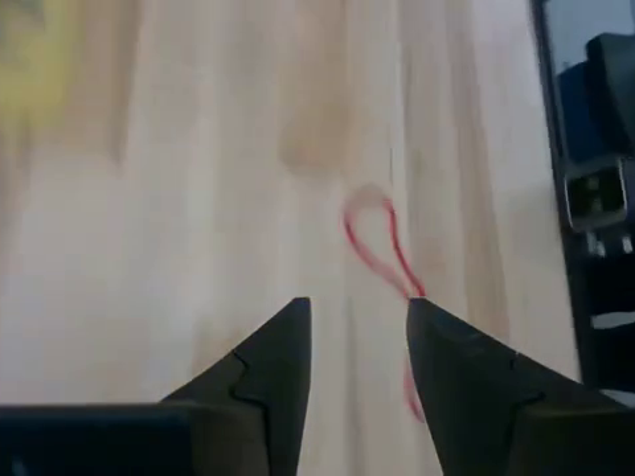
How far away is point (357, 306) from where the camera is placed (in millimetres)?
261

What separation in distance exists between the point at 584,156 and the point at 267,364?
1.239 ft

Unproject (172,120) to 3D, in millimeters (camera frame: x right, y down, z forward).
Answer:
(-84, -68, 248)

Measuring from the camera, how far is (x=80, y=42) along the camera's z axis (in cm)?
23.9

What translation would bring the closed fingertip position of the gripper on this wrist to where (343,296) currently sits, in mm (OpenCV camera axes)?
(4, 16, 150)

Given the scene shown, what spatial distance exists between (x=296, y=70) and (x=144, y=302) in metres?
0.175

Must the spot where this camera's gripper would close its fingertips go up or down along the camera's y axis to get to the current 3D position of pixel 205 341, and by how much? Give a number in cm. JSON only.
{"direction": "down", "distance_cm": 3.5}

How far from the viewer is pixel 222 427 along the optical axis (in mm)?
40

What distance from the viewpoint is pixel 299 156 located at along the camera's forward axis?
272mm

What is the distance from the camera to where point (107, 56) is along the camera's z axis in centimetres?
24.4

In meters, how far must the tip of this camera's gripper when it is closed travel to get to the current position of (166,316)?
0.147

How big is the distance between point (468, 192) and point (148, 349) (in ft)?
0.777

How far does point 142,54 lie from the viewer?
25.1 centimetres

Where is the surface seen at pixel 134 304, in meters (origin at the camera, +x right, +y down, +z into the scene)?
(-0.094, 0.034, 0.219)

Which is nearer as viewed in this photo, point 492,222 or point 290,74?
point 290,74

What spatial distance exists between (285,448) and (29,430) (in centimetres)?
4.5

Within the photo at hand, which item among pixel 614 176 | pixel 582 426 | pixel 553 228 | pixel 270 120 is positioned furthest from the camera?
pixel 553 228

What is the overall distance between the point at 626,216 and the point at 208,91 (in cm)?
29.1

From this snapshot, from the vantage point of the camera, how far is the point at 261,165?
0.857 feet

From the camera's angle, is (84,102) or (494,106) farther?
(494,106)

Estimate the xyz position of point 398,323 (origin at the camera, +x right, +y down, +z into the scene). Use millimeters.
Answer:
(51, 54, 268)

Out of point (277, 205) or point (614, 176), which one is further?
point (614, 176)

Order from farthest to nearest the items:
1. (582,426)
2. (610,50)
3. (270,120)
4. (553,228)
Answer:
(610,50) → (553,228) → (270,120) → (582,426)

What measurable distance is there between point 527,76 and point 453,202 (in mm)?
155

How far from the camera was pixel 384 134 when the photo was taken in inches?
11.76

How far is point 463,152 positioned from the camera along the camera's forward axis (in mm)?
320

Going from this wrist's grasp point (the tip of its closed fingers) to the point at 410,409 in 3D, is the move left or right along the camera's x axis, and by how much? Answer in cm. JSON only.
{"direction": "right", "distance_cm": 4.5}
